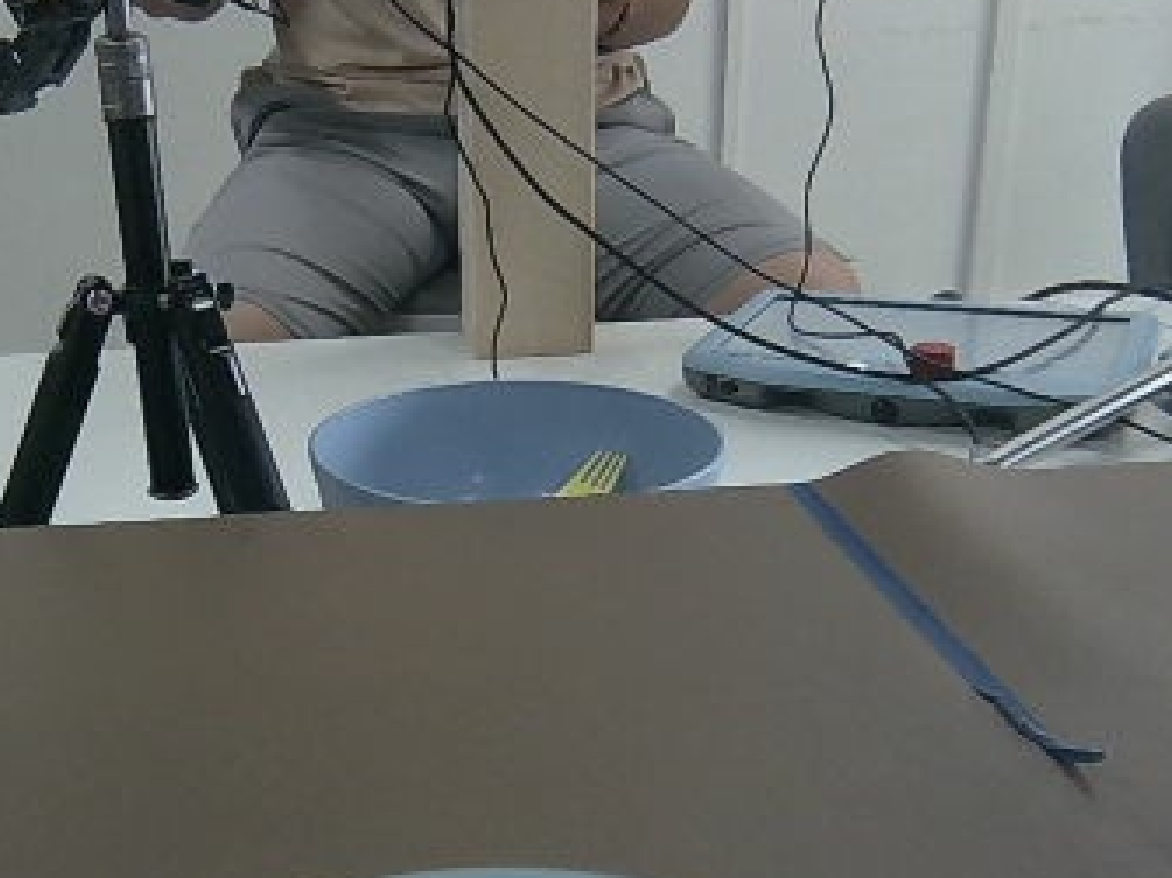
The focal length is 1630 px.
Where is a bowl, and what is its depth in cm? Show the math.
Position in the image: (463, 442)
Edges: (313, 451), (711, 426)
Size in the image = sqrt((711 - 313)^2 + (451 - 426)^2) = 399 px
Real size: about 19.2 cm
Distance from the camera = focal length * real size / size in the image = 1630 * 19.2 / 399 = 78.4 cm
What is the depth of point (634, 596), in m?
0.581
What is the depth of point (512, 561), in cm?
61.2
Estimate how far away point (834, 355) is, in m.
1.111
